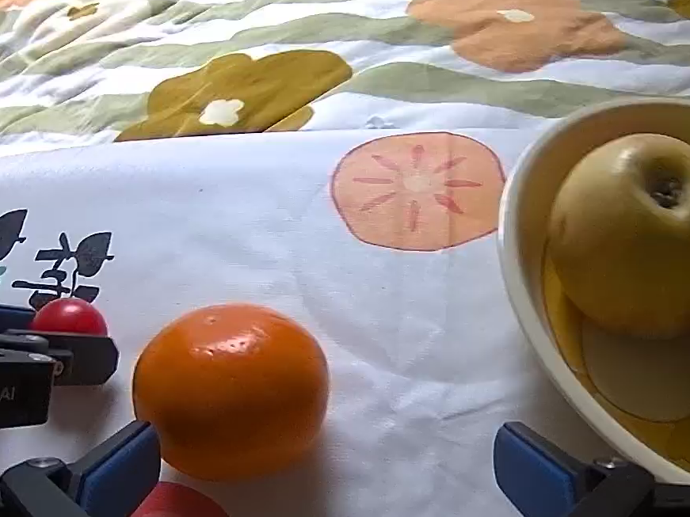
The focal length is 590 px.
(1) hey which is further back, the mandarin at pixel (233, 379) or the cherry tomato at pixel (74, 315)
Solution: The cherry tomato.
(2) What's the grasp width for the mandarin at pixel (233, 379)?
Solution: 6.0 cm.
(3) distance from the cherry tomato at pixel (74, 315) to the mandarin at pixel (233, 379)?
Solution: 8.6 cm.
(4) Tell me the distance from the viewpoint to the large yellow-green apple at pixel (646, 247).
Solution: 16.1 cm.
